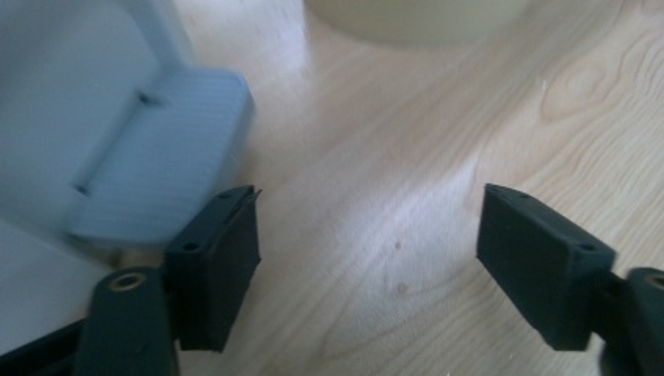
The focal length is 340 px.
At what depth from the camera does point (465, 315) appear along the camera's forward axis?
0.357 ft

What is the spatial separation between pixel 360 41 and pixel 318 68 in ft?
0.095

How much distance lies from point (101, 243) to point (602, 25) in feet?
0.797

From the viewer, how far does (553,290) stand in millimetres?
70

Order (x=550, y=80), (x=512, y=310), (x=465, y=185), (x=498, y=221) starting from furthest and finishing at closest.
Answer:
(x=550, y=80) → (x=465, y=185) → (x=512, y=310) → (x=498, y=221)

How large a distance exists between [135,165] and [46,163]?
22 millimetres

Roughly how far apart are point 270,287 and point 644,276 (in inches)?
3.83

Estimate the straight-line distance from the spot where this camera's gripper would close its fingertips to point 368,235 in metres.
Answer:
0.015

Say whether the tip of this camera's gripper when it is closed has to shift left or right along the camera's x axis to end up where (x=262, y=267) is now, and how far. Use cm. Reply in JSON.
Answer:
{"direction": "left", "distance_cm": 3.4}

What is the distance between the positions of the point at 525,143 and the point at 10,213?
172 mm

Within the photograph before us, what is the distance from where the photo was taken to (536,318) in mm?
75

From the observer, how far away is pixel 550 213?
7.9 cm

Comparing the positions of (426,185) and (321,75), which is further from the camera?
(321,75)

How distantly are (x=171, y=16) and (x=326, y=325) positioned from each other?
4.86 inches

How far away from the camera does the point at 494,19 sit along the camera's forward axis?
16.7cm

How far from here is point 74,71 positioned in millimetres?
94

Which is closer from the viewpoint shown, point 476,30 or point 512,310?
point 512,310

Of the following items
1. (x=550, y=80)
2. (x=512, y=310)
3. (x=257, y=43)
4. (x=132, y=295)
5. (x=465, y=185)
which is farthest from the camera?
(x=257, y=43)

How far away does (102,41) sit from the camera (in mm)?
101

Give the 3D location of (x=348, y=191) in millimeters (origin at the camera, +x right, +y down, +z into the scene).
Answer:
(6, 1, 133)

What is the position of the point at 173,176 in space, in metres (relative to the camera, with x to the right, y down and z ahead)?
(-0.049, -0.004, 0.105)

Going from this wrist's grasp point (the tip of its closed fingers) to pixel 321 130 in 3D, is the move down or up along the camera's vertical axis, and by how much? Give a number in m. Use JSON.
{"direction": "up", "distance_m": 0.033}

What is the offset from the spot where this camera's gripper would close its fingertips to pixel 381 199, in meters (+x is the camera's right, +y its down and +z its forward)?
(0.009, -0.003, 0.017)

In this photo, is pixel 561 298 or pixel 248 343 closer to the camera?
pixel 561 298

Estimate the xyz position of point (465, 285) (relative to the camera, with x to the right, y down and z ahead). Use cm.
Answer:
(4.5, 3.3, 11.3)

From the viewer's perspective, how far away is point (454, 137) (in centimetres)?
14.4

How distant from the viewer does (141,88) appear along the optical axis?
0.122 metres
